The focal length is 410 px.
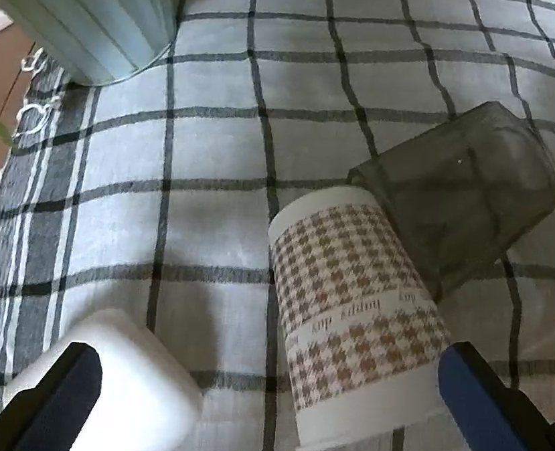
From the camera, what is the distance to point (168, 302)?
0.198m

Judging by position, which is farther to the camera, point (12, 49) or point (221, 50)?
point (12, 49)

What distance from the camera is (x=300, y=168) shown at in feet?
0.740

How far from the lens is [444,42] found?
26.1 cm

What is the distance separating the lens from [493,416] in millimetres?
75

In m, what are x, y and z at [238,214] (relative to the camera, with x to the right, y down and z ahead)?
(-0.020, -0.006, 0.217)

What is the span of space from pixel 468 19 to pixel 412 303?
0.846 ft

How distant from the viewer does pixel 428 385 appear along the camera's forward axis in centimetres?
11.2

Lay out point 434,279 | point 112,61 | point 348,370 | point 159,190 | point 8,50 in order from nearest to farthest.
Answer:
point 348,370 < point 434,279 < point 159,190 < point 112,61 < point 8,50

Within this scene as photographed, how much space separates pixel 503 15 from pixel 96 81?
328mm

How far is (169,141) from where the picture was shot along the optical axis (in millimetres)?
241

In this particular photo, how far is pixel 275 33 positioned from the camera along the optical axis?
0.275 meters

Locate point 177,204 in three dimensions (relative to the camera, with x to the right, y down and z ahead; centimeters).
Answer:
(-5.5, -1.2, 22.3)

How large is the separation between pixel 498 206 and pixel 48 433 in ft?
0.664

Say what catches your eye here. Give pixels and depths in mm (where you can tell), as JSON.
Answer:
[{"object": "houndstooth paper cup", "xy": [356, 318], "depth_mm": 128}, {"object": "dark glass jar", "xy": [463, 191]}, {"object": "white cup", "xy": [118, 418], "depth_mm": 129}]

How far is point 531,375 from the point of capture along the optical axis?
0.167 meters

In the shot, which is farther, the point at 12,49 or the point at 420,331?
the point at 12,49

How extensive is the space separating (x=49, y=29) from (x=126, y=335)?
0.638ft
